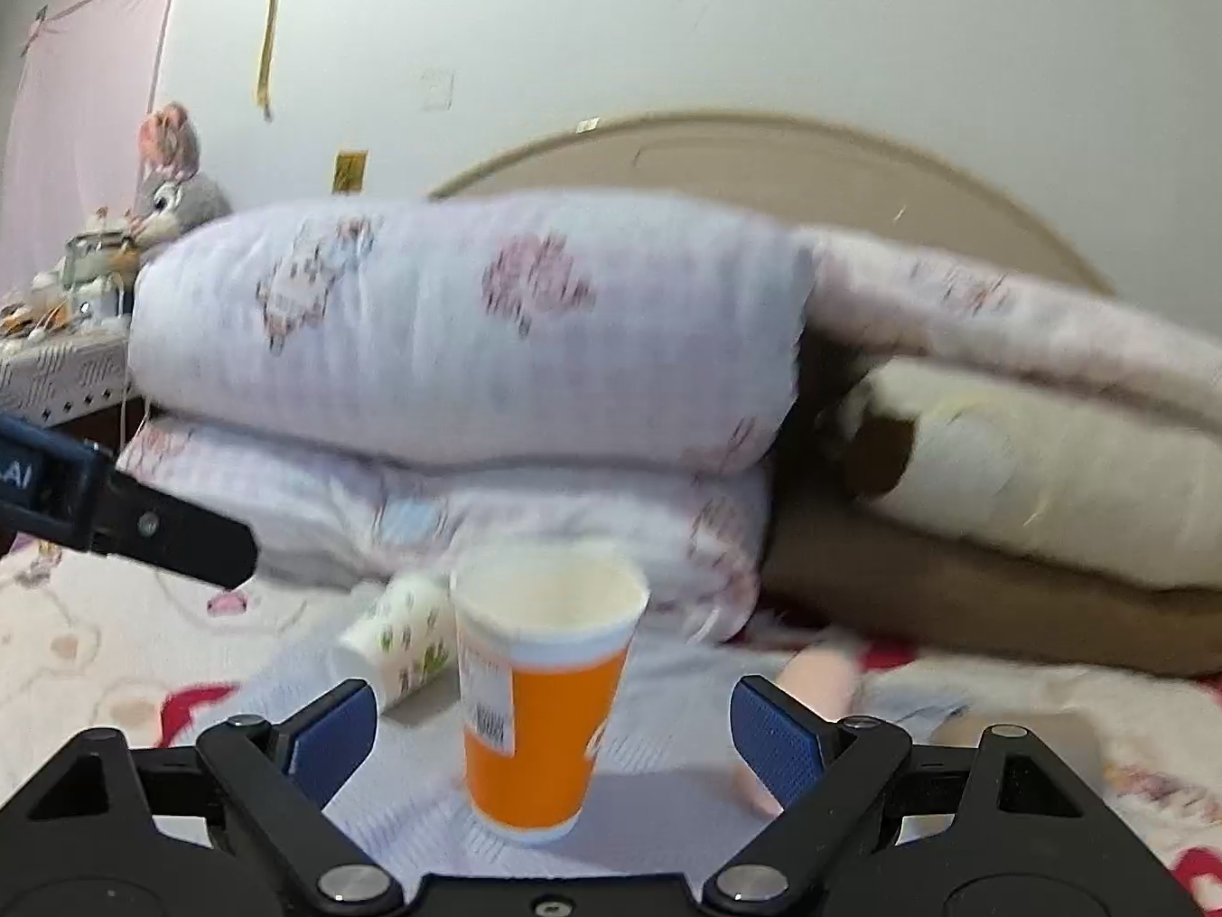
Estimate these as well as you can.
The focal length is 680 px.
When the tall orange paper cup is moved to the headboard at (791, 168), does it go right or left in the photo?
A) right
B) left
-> A
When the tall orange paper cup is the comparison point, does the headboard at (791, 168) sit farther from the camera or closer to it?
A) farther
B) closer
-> A
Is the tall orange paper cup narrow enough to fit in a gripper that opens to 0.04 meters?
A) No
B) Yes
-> A
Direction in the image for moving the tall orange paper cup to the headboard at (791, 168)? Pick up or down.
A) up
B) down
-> A
